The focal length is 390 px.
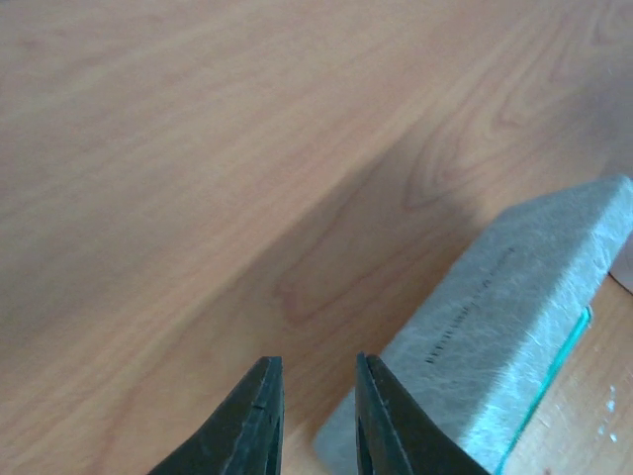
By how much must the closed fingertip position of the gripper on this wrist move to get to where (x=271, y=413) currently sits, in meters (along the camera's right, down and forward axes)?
(-0.010, 0.002, -0.012)

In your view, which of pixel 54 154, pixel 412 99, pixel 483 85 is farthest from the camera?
pixel 483 85

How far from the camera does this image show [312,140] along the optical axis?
0.692 ft

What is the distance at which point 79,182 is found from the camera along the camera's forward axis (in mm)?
172

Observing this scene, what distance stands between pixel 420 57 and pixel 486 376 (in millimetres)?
208

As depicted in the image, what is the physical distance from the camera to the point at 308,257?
0.194 metres

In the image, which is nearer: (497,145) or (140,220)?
(140,220)

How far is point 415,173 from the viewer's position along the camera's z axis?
0.225 meters

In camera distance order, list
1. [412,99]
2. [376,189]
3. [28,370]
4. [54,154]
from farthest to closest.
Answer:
[412,99], [376,189], [54,154], [28,370]

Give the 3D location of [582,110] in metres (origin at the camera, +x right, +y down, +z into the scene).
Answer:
(0.198, -0.094, 0.282)

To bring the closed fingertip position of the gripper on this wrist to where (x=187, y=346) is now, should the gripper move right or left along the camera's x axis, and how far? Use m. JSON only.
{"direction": "left", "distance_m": 0.056}

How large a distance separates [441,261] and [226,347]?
0.123 meters

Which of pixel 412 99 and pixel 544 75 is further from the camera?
pixel 544 75

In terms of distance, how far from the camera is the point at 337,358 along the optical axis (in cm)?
18.5

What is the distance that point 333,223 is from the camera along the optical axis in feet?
0.663

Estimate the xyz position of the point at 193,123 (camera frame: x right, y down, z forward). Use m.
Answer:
(-0.060, -0.058, 0.194)

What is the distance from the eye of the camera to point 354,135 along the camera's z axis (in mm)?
219

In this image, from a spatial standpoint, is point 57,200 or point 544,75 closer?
point 57,200

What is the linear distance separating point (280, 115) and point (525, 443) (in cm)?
21.8

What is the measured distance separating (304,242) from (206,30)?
0.421 ft

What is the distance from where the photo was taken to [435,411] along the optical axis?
11.8 cm

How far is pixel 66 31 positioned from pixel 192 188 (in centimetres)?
9.9

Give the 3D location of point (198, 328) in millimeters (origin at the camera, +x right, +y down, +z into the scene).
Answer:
(-51, 39, 171)

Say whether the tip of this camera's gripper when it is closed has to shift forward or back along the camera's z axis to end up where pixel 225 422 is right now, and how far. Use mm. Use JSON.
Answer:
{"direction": "back", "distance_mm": 33}

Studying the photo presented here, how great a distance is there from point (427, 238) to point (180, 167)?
0.446ft

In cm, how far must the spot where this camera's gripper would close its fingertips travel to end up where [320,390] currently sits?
9.1

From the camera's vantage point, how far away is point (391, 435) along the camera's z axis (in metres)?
0.060
